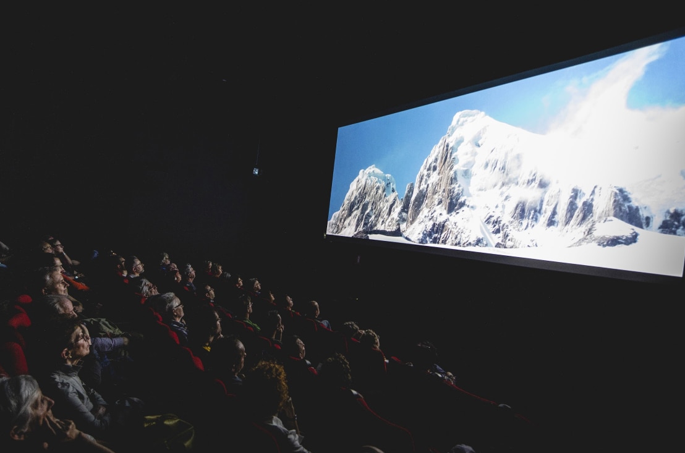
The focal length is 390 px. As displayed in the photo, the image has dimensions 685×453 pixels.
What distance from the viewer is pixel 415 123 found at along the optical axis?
533 centimetres

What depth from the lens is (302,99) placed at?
6.68m

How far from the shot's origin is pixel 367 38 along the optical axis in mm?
4562

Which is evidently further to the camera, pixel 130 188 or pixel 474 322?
pixel 130 188

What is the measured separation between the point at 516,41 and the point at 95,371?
181 inches

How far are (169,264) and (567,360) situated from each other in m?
4.87

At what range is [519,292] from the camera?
437 cm

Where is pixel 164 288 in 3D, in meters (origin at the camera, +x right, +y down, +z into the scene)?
(-2.05, 0.72, 4.22)

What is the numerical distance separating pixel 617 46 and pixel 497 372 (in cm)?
326

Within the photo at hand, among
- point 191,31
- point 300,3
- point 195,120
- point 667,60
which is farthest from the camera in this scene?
point 195,120

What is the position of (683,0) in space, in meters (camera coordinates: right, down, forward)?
(2.46, -1.65, 3.15)

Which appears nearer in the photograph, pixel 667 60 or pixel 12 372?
pixel 12 372

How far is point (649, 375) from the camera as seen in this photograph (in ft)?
11.1

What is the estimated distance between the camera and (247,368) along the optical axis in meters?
2.47

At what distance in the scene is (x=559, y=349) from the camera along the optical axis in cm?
396

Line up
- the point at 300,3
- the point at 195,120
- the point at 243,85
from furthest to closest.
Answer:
the point at 195,120, the point at 243,85, the point at 300,3

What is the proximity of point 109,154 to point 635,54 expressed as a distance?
778cm

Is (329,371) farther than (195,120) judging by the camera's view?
No

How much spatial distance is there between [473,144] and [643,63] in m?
1.52

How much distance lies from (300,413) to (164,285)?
2742 millimetres

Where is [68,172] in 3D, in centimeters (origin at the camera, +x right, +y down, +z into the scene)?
(-514, -102, 673)

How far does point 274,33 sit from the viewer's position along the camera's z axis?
178 inches

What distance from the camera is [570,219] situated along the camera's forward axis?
3664 millimetres
